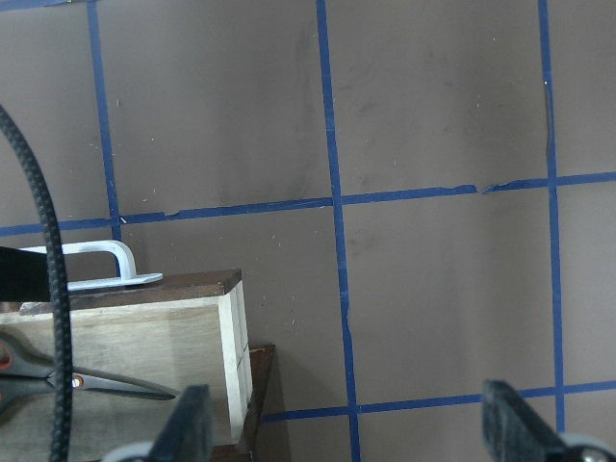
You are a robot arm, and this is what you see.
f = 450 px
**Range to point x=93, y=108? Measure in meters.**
0.480 meters.

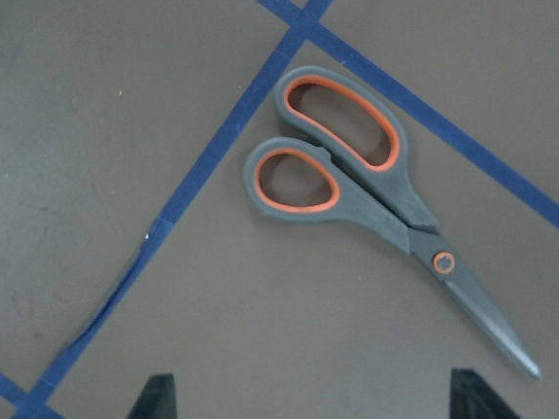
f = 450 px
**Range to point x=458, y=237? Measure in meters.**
0.235 meters.

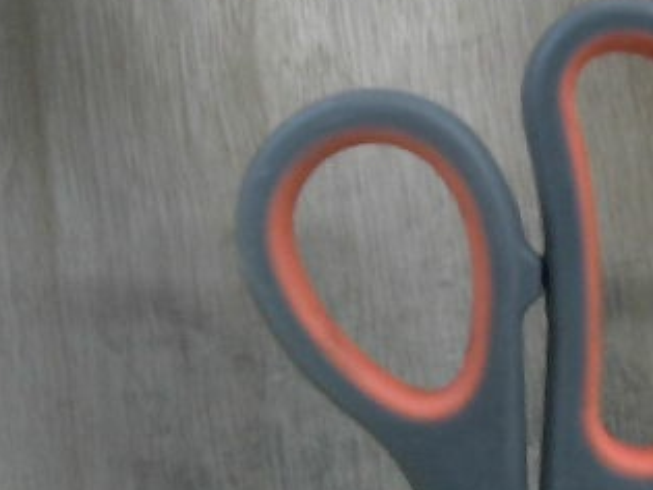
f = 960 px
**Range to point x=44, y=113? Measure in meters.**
0.233 meters.

